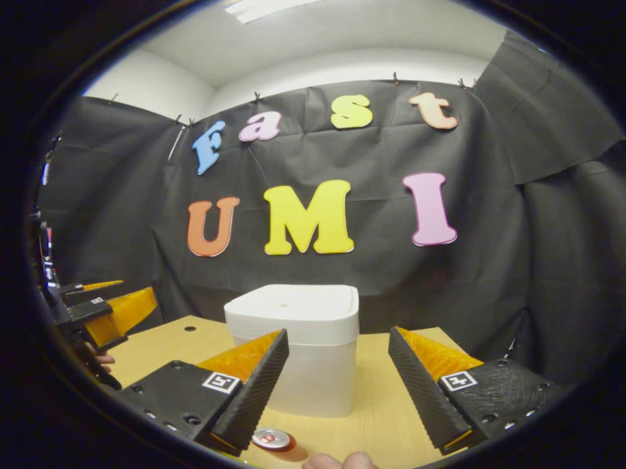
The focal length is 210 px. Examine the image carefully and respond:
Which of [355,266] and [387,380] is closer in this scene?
[387,380]

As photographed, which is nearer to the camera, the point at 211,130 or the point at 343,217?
the point at 343,217

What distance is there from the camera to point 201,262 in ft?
2.890

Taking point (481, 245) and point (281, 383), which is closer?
point (281, 383)

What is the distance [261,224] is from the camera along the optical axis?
851 mm

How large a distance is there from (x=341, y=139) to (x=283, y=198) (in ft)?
1.288

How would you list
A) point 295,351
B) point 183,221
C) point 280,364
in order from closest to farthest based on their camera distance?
point 280,364, point 295,351, point 183,221

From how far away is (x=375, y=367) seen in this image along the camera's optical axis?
456mm

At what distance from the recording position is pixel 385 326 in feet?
2.245

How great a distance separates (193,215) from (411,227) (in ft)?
3.344

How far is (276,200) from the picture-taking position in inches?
33.22

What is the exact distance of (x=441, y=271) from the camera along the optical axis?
627 millimetres

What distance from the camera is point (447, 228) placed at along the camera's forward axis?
1.995 ft

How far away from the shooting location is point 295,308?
0.959ft

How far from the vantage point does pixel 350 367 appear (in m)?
0.250

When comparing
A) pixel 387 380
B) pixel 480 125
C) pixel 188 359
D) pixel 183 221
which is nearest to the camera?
pixel 387 380

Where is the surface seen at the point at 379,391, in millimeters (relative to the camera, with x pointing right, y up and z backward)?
(142, -425, -336)

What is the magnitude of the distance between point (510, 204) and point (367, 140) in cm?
67.6

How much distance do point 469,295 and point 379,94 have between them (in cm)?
115.7

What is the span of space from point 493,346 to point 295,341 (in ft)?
2.940

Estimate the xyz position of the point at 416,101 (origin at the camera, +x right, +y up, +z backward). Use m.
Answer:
(0.459, 0.738, -0.697)

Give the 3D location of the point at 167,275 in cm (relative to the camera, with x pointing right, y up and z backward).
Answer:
(-81.0, -23.8, -90.9)

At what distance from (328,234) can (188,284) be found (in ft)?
2.504
